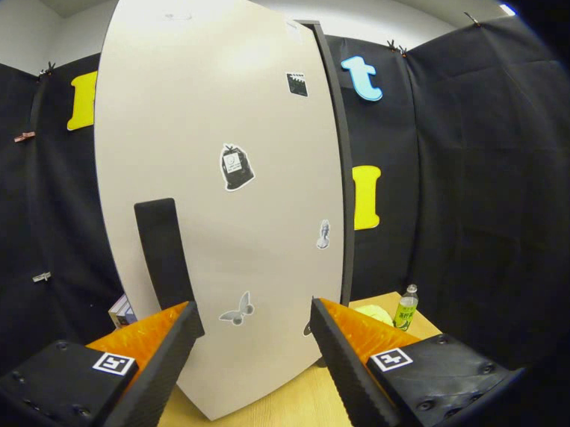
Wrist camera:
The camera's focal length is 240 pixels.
- How much distance separates the camera from the spot at pixel [370, 155]? I need it in cm. Leave out the unit.
= 104.6
- How far from the spot at pixel [382, 290] is the spot at pixel [370, 155]? I need it in cm. Leave out the unit.
= 79.7
- How far is the spot at pixel [409, 128] from where the picture was taken? I need it in cm. Leave out the unit.
= 101.2
- Camera distance of the spot at pixel [385, 235]? I need it in cm. Leave out the unit.
= 112.6
